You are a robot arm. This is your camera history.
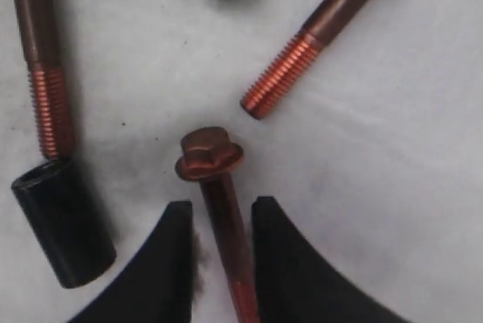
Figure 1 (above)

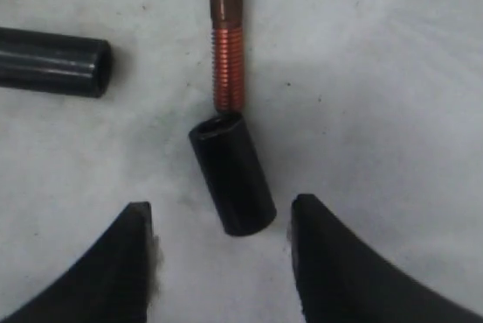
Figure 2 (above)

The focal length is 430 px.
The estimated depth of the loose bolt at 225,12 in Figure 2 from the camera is 5 inches.
